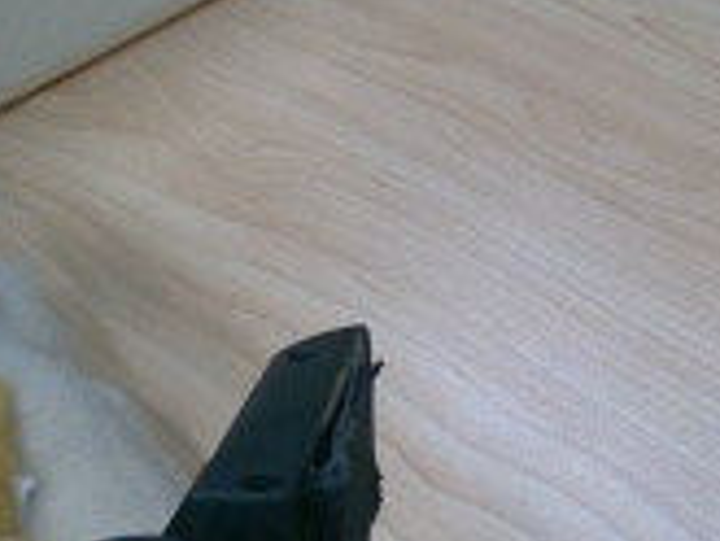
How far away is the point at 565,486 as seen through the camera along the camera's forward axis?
0.731 ft

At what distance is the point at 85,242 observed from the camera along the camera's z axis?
0.336m

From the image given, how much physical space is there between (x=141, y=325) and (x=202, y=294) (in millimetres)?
20

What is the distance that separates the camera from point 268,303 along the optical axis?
0.294 meters

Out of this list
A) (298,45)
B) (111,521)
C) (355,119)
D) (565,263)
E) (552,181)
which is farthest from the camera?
(298,45)

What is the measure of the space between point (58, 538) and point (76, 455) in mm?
21

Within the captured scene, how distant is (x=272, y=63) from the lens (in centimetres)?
39.1

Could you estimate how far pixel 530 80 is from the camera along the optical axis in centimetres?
34.4

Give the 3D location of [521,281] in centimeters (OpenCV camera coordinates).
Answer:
(4.8, 0.3, 27.4)

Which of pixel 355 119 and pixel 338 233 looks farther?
pixel 355 119

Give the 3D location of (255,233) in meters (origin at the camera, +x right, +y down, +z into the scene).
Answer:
(-0.033, -0.012, 0.319)

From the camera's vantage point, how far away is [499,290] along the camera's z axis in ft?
0.900

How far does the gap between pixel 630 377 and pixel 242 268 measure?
0.129 meters

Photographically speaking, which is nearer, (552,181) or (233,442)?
(233,442)

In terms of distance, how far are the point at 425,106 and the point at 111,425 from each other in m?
0.171

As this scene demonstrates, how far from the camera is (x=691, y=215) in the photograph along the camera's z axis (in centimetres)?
27.6

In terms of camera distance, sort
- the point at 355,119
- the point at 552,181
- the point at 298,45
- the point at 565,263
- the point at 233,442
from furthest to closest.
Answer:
the point at 298,45, the point at 355,119, the point at 552,181, the point at 565,263, the point at 233,442

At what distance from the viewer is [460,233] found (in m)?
0.295

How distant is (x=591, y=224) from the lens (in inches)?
11.17

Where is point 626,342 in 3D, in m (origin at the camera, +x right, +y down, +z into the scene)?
(0.072, 0.019, 0.249)

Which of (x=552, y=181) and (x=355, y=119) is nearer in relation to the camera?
(x=552, y=181)

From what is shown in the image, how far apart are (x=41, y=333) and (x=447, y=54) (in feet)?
0.606
